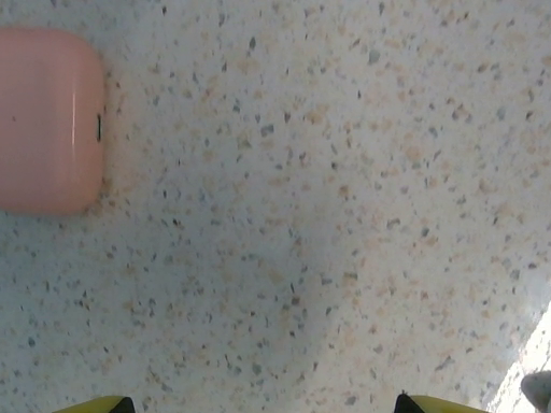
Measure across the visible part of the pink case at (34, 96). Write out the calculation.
True size ≈ 5.7 cm
Opposite edges: (34, 29), (34, 213)
Size in pixels = 213 - 29 = 184 px
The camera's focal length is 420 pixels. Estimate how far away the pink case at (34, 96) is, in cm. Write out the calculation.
Distance from the camera = focal length · true size / size in pixels = 420 · 5.7 / 184 = 13.0 cm
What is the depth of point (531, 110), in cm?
12.8
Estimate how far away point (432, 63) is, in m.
0.130
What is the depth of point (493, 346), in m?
0.139
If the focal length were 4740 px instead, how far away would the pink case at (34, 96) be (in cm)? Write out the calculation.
Distance from the camera = focal length · true size / size in pixels = 4740 · 5.7 / 184 = 146.8 cm
